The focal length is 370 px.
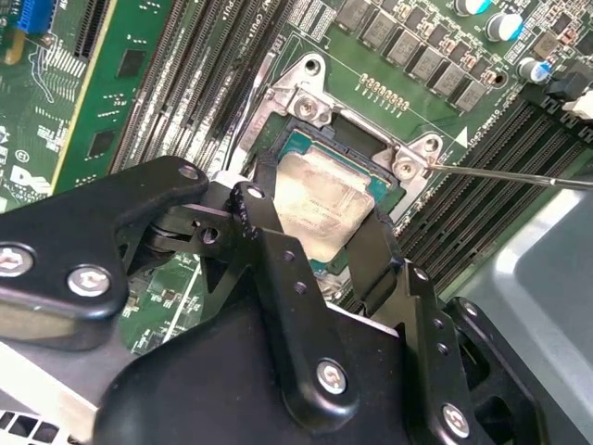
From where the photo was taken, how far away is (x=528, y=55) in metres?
0.131

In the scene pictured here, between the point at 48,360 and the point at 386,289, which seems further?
the point at 386,289

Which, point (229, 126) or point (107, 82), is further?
point (229, 126)

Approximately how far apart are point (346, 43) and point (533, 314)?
5.07 inches

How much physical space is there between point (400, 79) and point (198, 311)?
0.469ft

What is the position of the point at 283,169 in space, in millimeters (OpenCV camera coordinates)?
(-4, -19, 139)

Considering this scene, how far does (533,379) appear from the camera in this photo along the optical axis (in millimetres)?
94

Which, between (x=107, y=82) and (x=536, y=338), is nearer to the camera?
(x=107, y=82)

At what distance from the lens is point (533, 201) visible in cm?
16.0

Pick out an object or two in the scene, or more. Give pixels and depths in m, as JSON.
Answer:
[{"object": "thin metal lever", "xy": [510, 177], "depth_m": 0.112}, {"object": "socket", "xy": [334, 144], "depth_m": 0.142}, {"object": "chip", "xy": [324, 209], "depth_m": 0.147}]

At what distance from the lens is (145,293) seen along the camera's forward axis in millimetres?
183

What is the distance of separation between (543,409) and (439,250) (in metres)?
0.091

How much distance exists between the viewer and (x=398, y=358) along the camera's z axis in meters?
0.084

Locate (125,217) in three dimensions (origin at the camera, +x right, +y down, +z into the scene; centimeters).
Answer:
(-3.6, -0.1, 7.7)

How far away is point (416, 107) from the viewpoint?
139 mm

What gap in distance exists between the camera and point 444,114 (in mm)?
140

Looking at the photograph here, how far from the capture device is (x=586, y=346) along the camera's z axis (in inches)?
4.96

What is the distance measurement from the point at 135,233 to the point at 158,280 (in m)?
0.103
